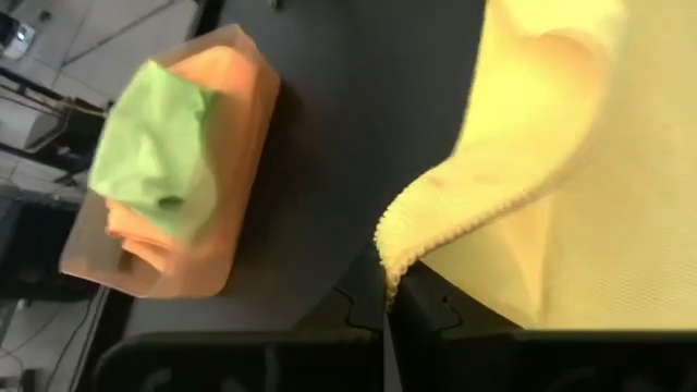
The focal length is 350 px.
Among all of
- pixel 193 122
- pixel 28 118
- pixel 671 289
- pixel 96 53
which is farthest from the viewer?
pixel 96 53

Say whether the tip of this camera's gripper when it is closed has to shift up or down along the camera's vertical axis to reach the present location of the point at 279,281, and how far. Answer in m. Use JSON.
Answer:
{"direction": "down", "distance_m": 0.047}

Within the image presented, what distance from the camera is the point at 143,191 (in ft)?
0.944

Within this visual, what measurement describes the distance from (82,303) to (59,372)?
15.44 inches

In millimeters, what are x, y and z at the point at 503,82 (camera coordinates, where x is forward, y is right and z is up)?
(193, 84, 65)

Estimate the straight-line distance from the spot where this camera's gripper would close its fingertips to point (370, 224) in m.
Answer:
0.148

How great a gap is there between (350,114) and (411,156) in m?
0.077

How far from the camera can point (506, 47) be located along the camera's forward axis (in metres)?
0.198

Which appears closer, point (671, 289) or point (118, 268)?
point (671, 289)

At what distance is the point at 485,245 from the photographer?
0.527 ft

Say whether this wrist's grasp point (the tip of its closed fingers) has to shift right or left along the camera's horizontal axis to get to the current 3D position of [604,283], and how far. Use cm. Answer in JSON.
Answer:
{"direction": "right", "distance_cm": 10.8}

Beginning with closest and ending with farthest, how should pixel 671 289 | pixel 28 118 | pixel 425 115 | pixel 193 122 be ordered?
pixel 671 289 < pixel 425 115 < pixel 193 122 < pixel 28 118

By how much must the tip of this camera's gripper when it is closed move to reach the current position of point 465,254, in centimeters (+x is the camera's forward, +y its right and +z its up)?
(4.8, 4.1, -0.5)

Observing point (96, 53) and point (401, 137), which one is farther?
point (96, 53)

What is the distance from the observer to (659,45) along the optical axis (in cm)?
18.3

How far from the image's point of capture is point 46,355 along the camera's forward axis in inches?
86.05

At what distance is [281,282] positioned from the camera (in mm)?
285

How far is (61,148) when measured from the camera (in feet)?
8.081

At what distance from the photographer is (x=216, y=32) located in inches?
13.69

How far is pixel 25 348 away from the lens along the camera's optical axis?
7.674 feet

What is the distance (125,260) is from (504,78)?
0.427 metres

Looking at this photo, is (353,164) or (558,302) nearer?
(558,302)

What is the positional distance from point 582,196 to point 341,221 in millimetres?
158

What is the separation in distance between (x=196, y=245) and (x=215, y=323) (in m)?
0.073

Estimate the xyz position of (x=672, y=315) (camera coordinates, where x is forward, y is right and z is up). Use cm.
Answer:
(14.9, 13.7, -4.9)

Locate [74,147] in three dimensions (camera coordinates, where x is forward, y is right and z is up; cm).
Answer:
(246.9, -195.7, 37.4)

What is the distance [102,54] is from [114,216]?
4.062 metres
